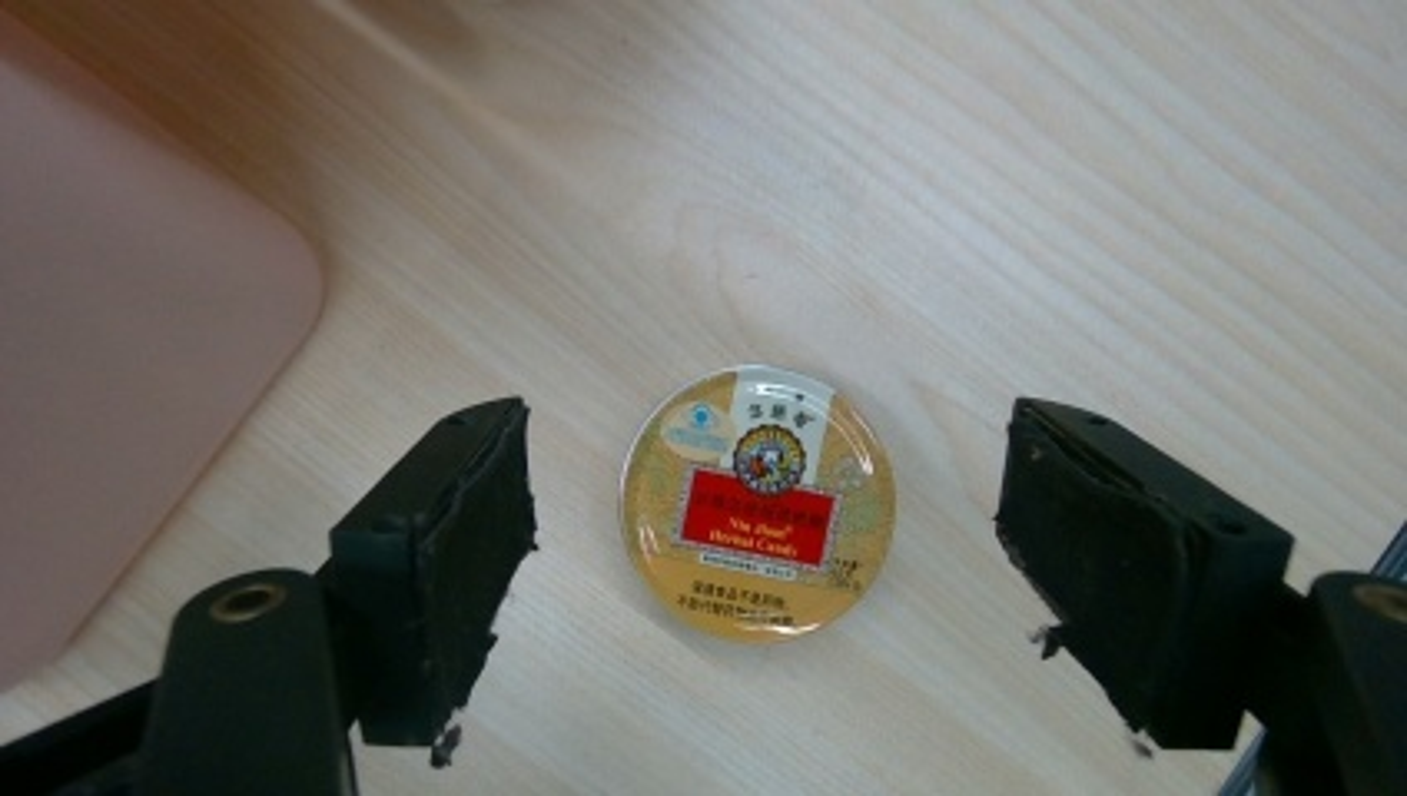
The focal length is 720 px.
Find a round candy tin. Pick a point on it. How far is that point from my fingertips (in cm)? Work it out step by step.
Where the fingertips would meet: at (759, 439), depth: about 11.2 cm
Round candy tin: at (758, 479), depth: about 18.2 cm
Ahead = object depth - fingertip depth = 18.2 - 11.2 = 7.0 cm
Right of the fingertips: about 0.5 cm
Down from the fingertips: about 1.4 cm
Distance = sqrt(ahead^2 + right^2 + down^2) = sqrt(7.0^2 + 0.5^2 + 1.4^2) = 7.2 cm
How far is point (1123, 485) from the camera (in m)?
0.076
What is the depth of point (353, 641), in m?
0.067
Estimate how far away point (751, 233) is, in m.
0.207
